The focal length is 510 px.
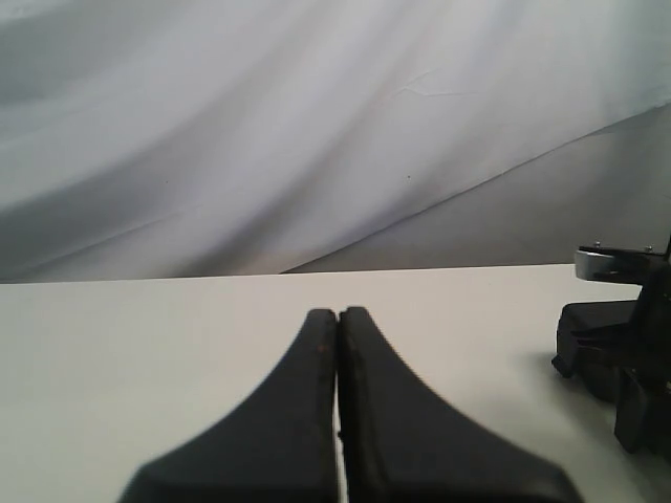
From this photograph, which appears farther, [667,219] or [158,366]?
[667,219]

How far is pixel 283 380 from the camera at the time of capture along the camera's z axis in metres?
0.084

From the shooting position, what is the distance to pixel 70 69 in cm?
84.6

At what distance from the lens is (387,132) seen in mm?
915

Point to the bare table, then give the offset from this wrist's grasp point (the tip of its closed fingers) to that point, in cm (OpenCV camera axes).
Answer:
(126, 345), offset (-22.7, 9.5, 44.5)

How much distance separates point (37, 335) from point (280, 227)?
45.1cm

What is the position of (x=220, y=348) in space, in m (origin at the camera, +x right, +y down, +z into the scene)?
(-0.121, 0.128, 0.552)

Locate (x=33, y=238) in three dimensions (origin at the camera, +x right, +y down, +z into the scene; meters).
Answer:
(-0.533, 0.018, 0.925)

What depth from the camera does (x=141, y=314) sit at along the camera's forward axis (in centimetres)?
62.6

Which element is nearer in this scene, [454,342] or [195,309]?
[454,342]

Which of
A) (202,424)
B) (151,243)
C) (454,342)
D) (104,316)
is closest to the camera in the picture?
(202,424)

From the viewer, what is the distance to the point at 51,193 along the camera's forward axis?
2.954ft

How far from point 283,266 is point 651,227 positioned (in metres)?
0.709

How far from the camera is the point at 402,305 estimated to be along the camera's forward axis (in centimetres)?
63.1

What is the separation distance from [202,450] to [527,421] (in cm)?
43.3

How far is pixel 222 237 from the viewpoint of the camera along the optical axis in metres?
0.951

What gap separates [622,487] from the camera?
1.211 ft

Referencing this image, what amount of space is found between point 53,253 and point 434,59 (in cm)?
75.4
